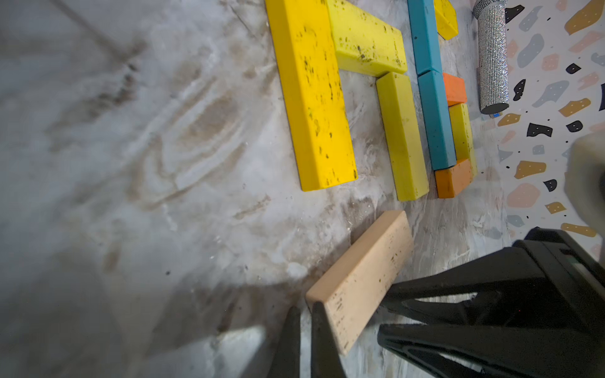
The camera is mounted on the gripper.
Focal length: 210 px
- distance from camera to the point at (264,260): 0.089 m
- the point at (451,280) vs the point at (123,241) closest: the point at (123,241)
- the point at (436,314) depth estimate: 0.125 m
- estimated depth of the point at (271,330): 0.088 m
